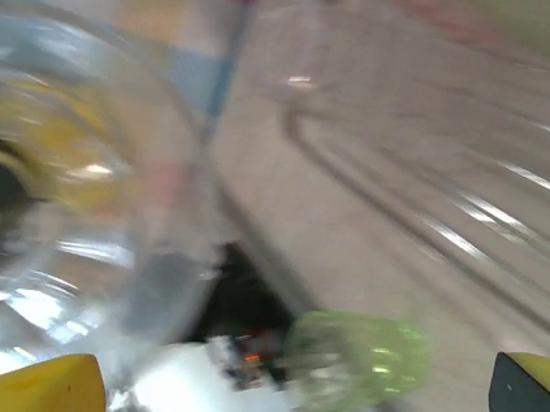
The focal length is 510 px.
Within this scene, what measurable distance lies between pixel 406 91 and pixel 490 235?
148 millimetres

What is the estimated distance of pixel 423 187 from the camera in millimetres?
400

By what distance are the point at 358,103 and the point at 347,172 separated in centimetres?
6.6

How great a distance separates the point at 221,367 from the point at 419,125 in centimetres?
39.0

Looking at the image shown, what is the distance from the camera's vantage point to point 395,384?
1.200 feet

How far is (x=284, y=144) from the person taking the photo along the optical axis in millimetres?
584

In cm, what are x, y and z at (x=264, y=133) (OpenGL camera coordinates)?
(-1.2, 9.0, -62.6)

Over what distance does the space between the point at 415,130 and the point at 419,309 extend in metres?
0.143

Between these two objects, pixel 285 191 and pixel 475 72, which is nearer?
pixel 475 72

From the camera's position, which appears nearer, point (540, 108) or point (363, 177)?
point (540, 108)

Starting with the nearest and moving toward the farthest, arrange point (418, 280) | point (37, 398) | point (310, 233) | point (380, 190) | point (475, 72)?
point (37, 398) → point (475, 72) → point (418, 280) → point (380, 190) → point (310, 233)

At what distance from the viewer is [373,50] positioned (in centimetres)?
46.9

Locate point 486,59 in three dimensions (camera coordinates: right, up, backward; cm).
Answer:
(15.4, 10.7, -36.1)

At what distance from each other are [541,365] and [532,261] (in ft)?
0.867

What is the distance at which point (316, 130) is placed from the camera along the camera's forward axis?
1.742ft

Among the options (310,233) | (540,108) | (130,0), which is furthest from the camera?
(130,0)

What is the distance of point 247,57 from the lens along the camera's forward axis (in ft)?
2.262

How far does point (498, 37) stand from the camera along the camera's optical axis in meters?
0.354

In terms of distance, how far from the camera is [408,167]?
0.416 metres

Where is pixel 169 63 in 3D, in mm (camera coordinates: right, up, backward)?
(-152, 208, -737)

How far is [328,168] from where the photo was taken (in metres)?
0.508

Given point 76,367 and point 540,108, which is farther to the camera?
point 540,108

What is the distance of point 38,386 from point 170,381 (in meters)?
0.743
